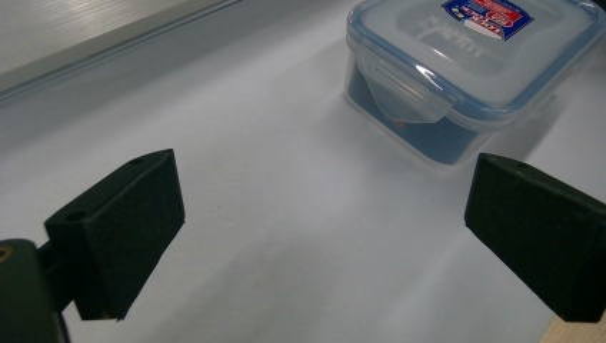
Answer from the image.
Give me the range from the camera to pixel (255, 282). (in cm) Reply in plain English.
About 12.9cm from the camera.
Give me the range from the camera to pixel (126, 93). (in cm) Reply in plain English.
About 18.3cm from the camera.
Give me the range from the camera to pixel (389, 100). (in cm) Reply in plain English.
About 15.3cm from the camera.
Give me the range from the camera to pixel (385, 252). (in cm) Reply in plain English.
About 13.8cm from the camera.
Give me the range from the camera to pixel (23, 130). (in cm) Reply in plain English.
About 16.5cm from the camera.
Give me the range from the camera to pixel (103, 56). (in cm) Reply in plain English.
About 19.6cm from the camera.
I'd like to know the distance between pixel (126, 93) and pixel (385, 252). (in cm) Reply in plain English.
It's about 17.0cm.
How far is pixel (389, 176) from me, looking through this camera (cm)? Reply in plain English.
Its depth is about 16.1cm.
